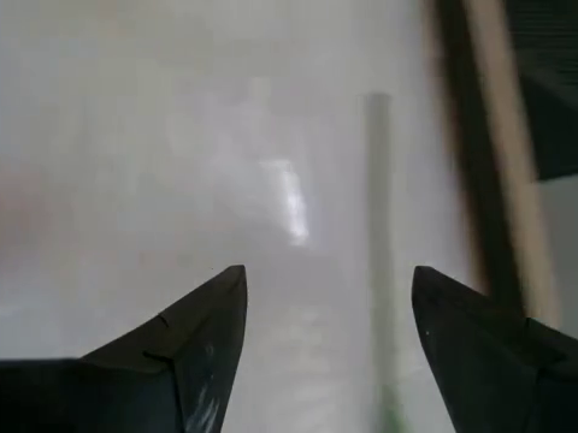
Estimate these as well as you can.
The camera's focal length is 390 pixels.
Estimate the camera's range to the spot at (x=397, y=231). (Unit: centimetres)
approximately 25 centimetres

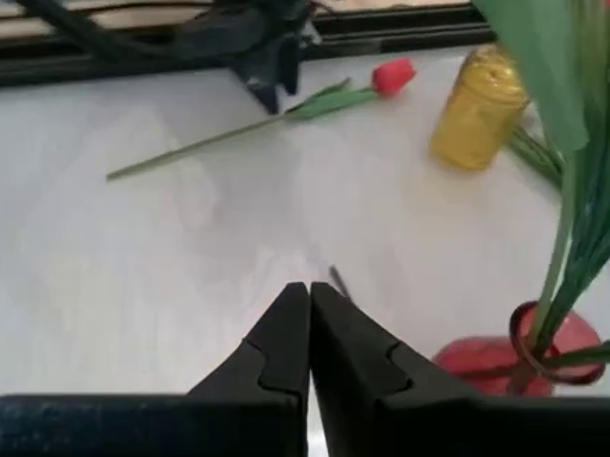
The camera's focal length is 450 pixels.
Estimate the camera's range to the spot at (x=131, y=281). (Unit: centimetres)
approximately 32 centimetres

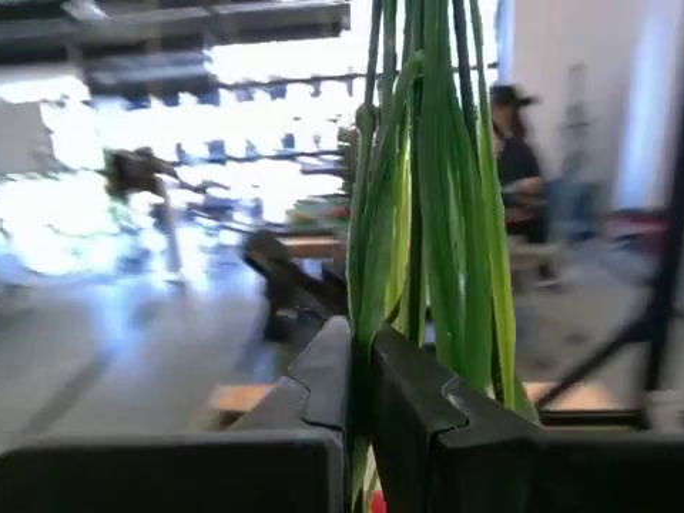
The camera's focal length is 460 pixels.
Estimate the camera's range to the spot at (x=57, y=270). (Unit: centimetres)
approximately 436 centimetres

